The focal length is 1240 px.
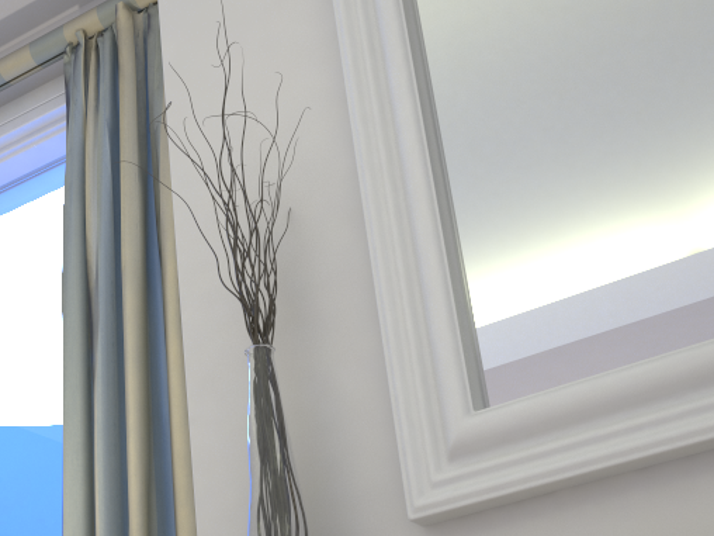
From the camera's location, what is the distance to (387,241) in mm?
1220

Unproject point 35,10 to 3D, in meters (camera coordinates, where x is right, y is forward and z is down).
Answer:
(-0.58, 2.25, -0.46)

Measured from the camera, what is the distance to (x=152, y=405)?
1750mm

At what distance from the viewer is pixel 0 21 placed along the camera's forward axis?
2.26 meters

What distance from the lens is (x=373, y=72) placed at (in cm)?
131

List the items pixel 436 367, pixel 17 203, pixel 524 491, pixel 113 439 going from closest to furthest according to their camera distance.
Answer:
pixel 524 491 < pixel 436 367 < pixel 113 439 < pixel 17 203

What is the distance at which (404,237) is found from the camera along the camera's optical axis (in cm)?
121

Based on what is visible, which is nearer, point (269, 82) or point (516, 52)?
point (516, 52)

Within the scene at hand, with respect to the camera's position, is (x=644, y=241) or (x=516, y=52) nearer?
(x=644, y=241)

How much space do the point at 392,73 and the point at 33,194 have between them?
1.17 meters

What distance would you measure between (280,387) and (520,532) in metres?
0.30

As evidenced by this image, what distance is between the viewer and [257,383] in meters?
1.18

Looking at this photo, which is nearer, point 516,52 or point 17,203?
point 516,52

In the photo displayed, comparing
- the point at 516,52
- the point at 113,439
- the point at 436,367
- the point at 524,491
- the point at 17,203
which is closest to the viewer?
the point at 524,491

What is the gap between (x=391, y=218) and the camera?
1225mm

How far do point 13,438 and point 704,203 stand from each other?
1.36 meters

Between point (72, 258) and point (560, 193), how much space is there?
981 millimetres

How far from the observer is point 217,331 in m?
1.32

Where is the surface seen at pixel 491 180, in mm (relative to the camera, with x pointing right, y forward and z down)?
(128, 1206, -82)

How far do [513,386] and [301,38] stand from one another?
0.51 meters

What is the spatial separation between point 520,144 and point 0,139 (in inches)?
51.3

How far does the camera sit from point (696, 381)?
1014 millimetres

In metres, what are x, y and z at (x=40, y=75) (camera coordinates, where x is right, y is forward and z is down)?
(-0.57, 2.25, -0.35)
